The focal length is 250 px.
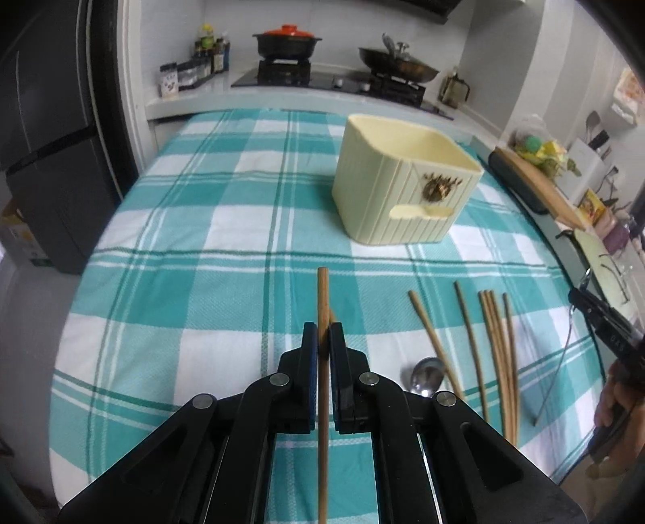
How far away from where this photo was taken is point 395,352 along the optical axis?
0.219 metres

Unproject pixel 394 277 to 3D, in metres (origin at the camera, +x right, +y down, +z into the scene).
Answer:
(0.084, 0.012, 0.273)

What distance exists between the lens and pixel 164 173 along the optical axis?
343 mm

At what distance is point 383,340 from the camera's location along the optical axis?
0.737 ft

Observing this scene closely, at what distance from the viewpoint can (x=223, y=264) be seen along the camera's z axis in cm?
25.2

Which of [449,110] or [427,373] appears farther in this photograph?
[449,110]

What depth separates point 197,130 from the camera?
453mm

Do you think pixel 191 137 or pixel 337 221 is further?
pixel 191 137

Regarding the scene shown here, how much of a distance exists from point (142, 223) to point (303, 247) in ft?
0.728

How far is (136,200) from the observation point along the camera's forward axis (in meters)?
0.293

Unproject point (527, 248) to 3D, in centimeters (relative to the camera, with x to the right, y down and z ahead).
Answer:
(40.5, -3.6, 36.3)

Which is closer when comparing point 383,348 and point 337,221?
point 383,348

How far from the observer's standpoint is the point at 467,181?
237 mm

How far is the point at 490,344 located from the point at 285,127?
0.554 meters

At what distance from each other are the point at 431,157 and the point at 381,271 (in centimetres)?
19.2

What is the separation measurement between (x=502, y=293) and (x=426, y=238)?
0.467ft

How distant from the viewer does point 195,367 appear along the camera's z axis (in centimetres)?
18.2

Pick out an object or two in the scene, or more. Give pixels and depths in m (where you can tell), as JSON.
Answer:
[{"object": "metal spoon", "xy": [427, 377], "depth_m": 0.186}, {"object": "black fridge", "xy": [48, 133]}, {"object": "wooden chopstick", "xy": [322, 298], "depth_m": 0.133}, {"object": "wok", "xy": [397, 65], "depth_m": 0.582}, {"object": "red-lidded pot", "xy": [287, 40]}, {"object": "cream utensil holder", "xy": [403, 181], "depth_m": 0.225}]
